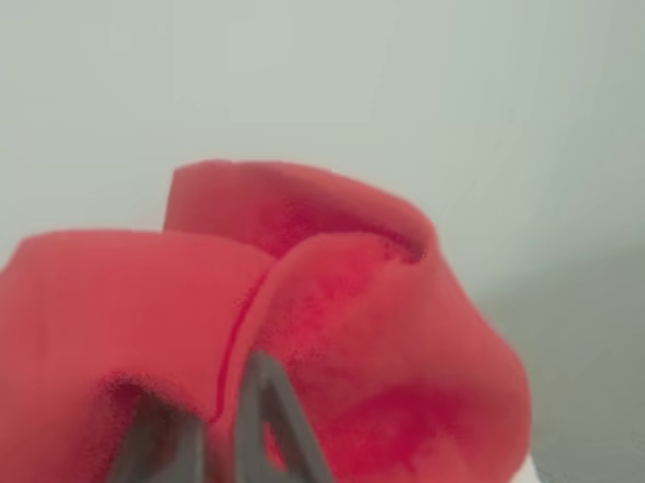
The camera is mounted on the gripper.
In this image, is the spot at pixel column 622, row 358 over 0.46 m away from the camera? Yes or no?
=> yes
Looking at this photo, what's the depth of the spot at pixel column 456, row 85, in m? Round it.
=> 0.79 m
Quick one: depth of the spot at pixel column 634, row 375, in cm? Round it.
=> 58 cm
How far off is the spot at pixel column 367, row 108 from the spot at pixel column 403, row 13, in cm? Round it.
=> 9 cm
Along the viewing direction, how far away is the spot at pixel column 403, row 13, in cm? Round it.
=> 71 cm
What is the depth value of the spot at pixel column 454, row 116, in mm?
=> 802 mm
